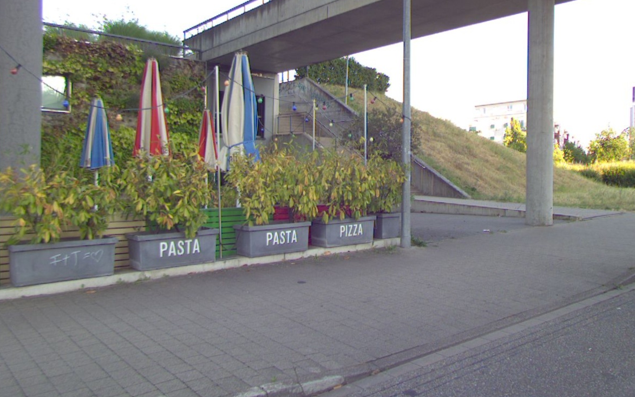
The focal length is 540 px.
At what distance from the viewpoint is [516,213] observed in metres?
14.5

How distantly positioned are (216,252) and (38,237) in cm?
235

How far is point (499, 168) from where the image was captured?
2547cm

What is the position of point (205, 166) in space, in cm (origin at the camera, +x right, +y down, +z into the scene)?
(-139, -39, 687)

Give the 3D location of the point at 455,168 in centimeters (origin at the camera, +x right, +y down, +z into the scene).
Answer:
(580, -122, 2221)

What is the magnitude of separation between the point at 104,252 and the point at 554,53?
10.3 m

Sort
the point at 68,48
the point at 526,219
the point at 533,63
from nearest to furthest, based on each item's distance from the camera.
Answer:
the point at 533,63 → the point at 526,219 → the point at 68,48

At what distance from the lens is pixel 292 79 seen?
28354 mm

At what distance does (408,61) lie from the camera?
871 cm

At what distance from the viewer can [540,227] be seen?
11.2 metres

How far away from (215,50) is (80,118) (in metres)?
5.55

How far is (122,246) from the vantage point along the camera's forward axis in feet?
22.5

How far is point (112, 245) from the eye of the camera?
6589mm

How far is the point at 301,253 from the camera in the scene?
7.95 meters

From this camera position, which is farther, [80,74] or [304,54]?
[304,54]

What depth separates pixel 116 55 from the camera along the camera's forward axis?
19.3 m

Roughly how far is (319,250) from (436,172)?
533 inches

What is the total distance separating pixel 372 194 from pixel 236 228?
2.16 meters

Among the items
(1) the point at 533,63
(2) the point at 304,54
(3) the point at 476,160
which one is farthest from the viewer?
(3) the point at 476,160

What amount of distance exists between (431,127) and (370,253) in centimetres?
2105

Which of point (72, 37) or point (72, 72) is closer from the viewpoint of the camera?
point (72, 72)

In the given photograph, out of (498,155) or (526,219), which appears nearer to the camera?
(526,219)

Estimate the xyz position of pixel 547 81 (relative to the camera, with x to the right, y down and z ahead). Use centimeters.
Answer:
(526, -257, 1186)
